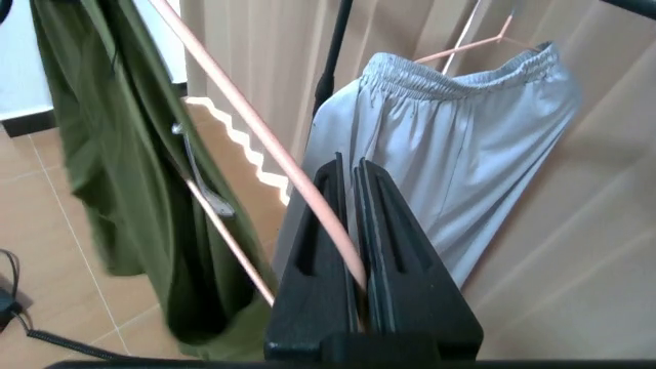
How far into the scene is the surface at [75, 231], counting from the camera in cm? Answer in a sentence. From the viewpoint of this photo, the surface at [75, 231] is 119.6 centimetres away.
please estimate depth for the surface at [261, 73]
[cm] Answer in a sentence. The camera is separated from the surface at [261, 73] by 111.5 centimetres.
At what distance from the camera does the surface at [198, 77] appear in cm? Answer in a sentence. The surface at [198, 77] has a depth from the camera of 152.5 centimetres.
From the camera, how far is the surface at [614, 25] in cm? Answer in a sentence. The surface at [614, 25] has a depth from the camera of 50.5 centimetres.
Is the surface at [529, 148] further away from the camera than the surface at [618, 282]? no
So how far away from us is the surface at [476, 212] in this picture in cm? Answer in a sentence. The image puts the surface at [476, 212] at a depth of 63.3 centimetres.
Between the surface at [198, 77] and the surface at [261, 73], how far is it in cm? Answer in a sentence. As the crow flies, the surface at [261, 73] to the surface at [198, 77] is 56.6 centimetres.
